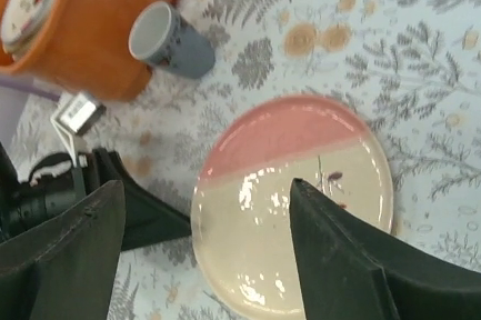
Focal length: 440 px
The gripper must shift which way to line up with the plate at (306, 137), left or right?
Right
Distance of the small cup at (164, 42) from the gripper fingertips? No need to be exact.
13 inches
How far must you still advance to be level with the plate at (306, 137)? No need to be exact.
7 inches
